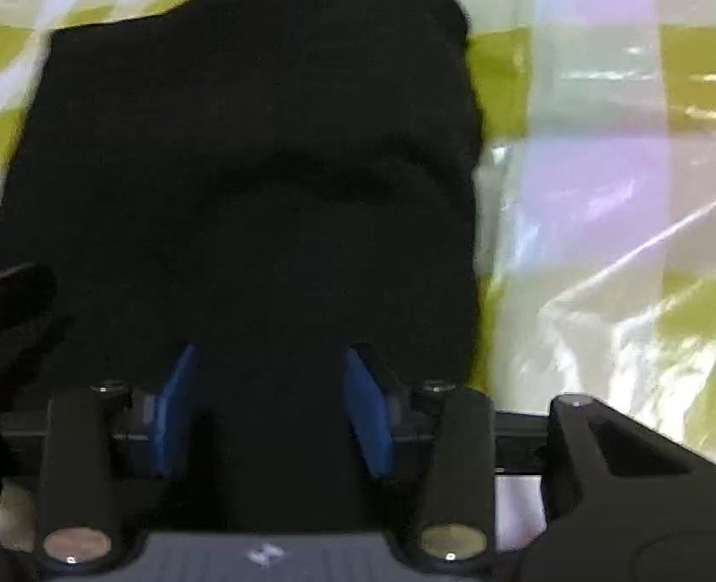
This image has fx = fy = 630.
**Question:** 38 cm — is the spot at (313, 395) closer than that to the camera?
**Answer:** yes

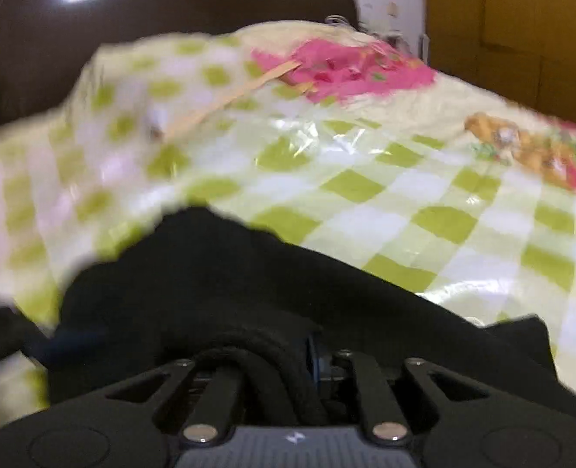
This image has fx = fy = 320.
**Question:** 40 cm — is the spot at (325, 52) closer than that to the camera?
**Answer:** no

